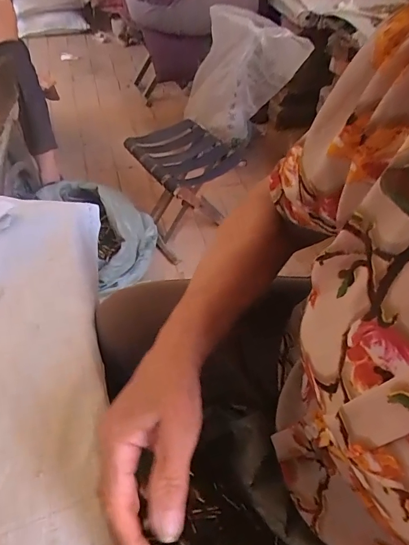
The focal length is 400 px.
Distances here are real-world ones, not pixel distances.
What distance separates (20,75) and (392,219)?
1.24 meters

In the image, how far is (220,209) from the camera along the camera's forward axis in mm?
1420

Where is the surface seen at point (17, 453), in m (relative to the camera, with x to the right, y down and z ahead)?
(-0.164, 0.158, 0.341)

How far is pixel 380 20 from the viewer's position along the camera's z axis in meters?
1.40

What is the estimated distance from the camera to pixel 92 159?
60.42 inches

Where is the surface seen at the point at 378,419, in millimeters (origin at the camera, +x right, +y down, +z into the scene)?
(98, 83, 225)

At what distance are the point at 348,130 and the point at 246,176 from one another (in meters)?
1.45

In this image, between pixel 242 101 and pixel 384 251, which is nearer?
pixel 384 251

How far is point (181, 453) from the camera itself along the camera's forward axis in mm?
260

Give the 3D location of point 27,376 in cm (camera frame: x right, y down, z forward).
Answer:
(-17.5, 10.2, 38.6)

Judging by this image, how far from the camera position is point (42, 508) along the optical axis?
1.027 ft

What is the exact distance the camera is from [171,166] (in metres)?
1.15

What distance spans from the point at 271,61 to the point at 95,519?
1.37 meters

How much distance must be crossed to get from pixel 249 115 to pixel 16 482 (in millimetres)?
1473

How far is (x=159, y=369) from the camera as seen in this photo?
29.4 cm

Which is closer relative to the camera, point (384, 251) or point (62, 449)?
point (384, 251)

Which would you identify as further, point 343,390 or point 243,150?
point 243,150

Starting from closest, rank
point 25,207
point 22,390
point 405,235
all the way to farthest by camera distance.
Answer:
point 405,235
point 22,390
point 25,207

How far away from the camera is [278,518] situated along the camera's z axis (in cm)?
41.6

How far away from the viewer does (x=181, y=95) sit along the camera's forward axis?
205.0 cm

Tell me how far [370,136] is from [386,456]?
0.617 feet

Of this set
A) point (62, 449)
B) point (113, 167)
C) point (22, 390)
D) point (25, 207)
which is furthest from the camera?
point (113, 167)

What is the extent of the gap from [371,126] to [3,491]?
390 millimetres
